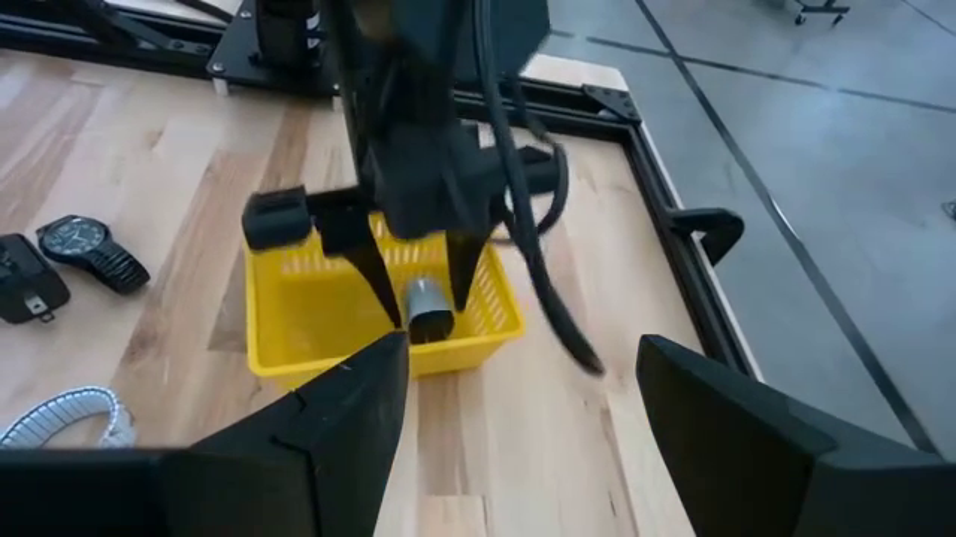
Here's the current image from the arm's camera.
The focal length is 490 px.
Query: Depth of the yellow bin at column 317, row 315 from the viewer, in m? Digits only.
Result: 0.330
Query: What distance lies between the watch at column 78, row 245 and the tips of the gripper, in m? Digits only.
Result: 0.329
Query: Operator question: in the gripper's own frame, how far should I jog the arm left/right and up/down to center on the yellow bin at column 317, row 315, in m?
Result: 0.119 left, 0.089 down
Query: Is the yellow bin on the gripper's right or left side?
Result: left
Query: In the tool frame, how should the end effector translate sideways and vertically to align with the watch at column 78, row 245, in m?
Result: 0.263 left, 0.037 down
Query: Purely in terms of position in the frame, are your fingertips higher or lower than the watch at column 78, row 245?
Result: lower
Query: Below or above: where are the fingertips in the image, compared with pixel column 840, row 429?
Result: above
